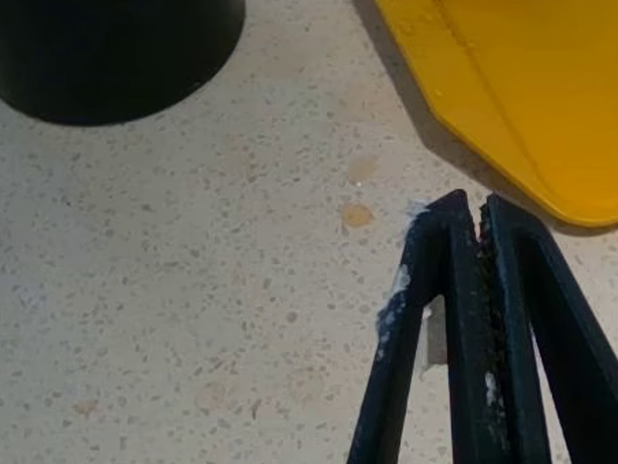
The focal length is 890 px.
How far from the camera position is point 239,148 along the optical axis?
1.354 feet

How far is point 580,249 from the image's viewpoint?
0.366m

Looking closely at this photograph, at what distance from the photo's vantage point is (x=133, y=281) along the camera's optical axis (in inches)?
15.01

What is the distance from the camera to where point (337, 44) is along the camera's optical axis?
442 mm

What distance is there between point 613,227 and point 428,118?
0.323 feet

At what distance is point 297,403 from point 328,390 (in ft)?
0.043

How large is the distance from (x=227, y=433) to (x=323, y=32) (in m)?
0.209

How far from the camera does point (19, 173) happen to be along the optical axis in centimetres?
41.9

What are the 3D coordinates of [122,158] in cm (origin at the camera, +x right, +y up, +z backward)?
(-8.4, 3.3, -41.6)

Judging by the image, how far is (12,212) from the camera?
40.6cm

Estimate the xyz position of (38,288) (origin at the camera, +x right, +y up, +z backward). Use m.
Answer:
(-0.113, -0.024, -0.385)

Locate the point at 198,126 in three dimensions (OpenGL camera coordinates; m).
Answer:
(-0.050, 0.048, -0.422)

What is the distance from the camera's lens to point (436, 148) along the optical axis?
1.316 feet

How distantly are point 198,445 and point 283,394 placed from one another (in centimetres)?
3.7

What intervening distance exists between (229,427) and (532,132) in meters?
0.187

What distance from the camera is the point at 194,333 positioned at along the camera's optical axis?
36.4 centimetres

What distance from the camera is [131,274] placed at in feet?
1.256
